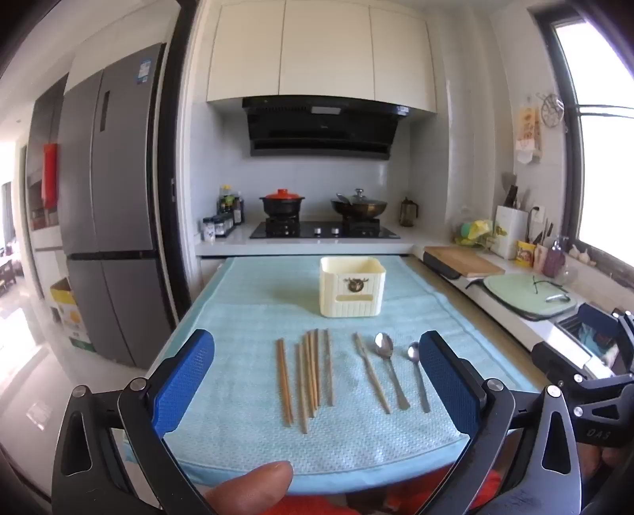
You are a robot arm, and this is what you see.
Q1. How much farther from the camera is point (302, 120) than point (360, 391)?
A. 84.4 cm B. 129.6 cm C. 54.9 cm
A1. A

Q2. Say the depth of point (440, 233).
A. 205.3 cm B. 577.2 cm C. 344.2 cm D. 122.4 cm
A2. D

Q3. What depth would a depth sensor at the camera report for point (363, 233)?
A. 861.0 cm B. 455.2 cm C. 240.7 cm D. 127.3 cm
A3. D

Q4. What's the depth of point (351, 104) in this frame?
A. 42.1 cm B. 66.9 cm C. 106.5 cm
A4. C

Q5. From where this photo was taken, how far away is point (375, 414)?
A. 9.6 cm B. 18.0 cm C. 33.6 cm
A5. C

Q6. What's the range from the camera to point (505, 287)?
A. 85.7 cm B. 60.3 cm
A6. B

